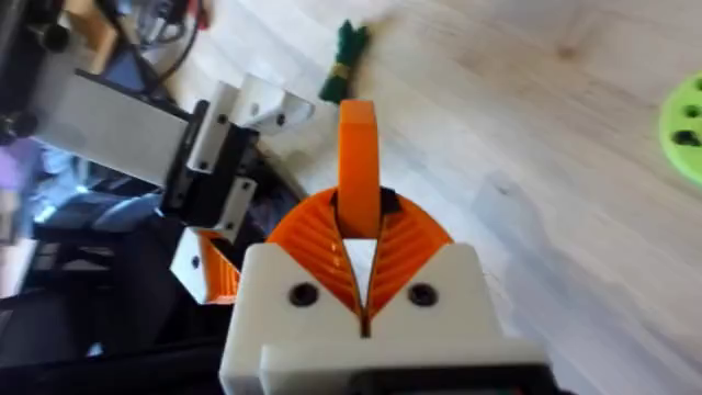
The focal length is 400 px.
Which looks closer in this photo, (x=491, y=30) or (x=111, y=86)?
(x=111, y=86)

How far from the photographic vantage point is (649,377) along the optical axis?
10.83 inches

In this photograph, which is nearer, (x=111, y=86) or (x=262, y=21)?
(x=111, y=86)

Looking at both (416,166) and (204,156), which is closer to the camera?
(204,156)

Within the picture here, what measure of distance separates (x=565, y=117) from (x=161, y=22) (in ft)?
2.90

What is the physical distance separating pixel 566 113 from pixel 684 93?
0.264ft

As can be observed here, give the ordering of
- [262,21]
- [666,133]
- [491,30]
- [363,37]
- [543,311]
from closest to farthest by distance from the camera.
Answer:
[666,133] → [543,311] → [491,30] → [363,37] → [262,21]

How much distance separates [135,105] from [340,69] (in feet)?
0.83

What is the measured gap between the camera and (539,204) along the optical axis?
0.34 metres

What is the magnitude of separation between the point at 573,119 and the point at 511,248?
12.2cm

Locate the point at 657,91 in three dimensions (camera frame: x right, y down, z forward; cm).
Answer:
(23.4, -7.8, 31.0)

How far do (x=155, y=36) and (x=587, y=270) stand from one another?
962mm

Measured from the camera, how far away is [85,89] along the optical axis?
29.2 centimetres

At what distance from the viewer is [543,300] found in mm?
327

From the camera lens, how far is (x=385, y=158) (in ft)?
1.49

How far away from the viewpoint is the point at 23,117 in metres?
0.28

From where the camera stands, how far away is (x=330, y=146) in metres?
0.51

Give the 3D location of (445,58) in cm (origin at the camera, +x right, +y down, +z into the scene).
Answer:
(9.7, -14.3, 43.0)

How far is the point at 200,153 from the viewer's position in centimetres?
30.9

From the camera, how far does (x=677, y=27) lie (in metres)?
0.31

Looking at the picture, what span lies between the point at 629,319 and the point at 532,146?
15.4 cm

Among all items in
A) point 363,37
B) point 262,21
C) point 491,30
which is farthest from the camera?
point 262,21

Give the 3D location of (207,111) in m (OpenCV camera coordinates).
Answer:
(-0.114, -0.062, 0.309)
